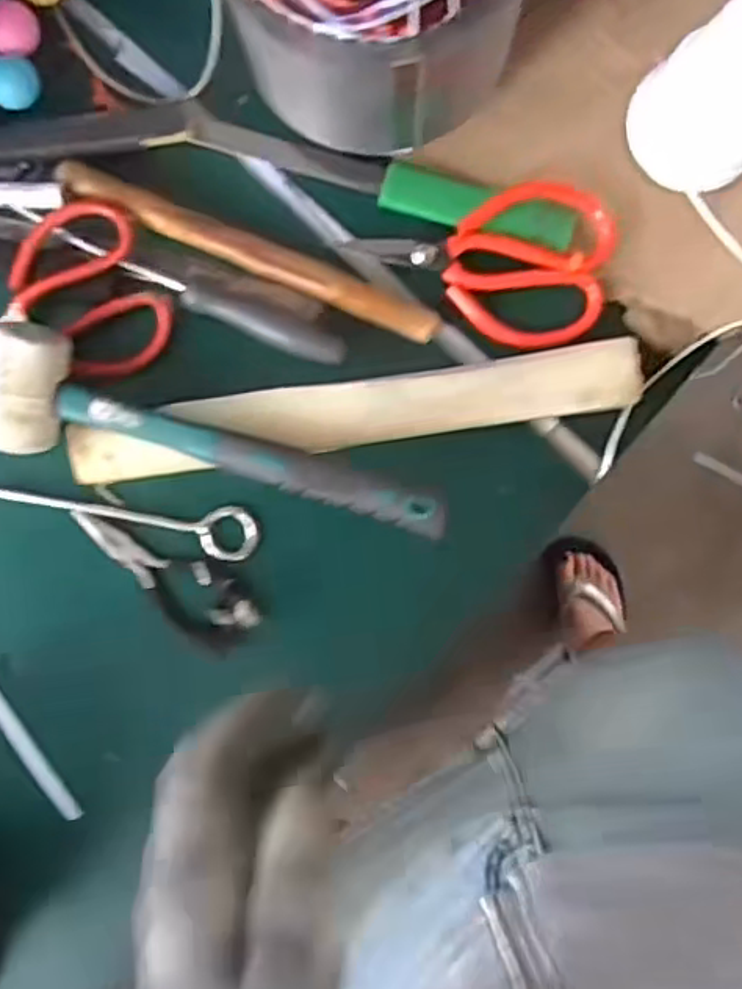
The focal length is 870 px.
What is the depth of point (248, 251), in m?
0.523
